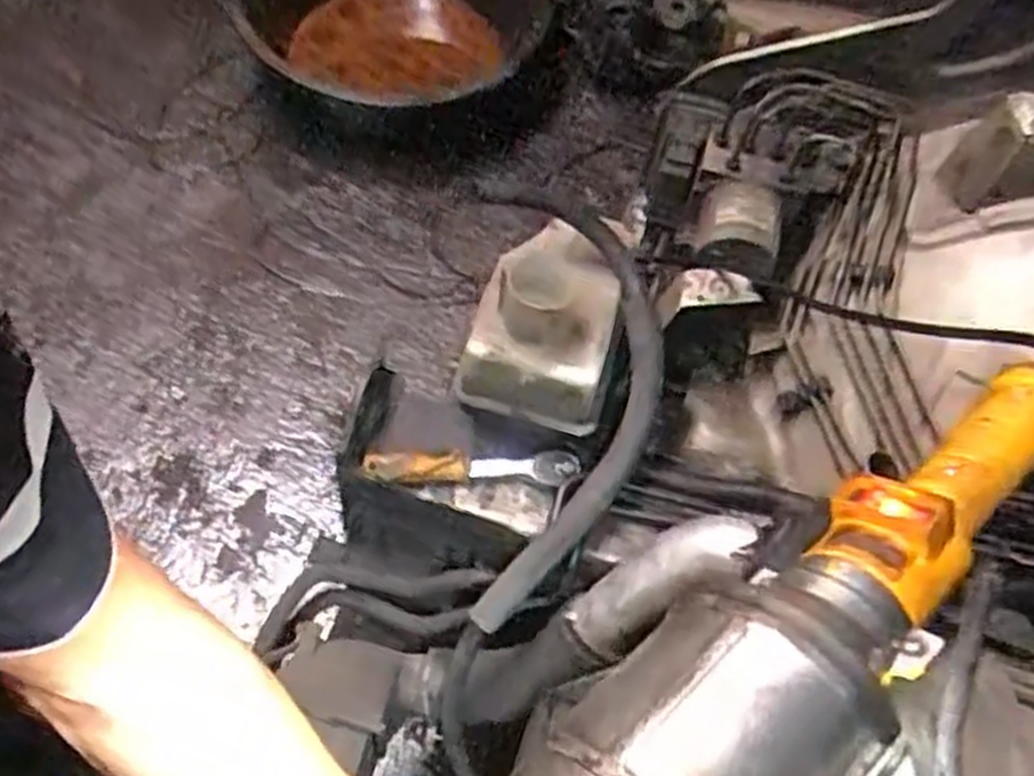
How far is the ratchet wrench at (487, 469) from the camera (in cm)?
75.4
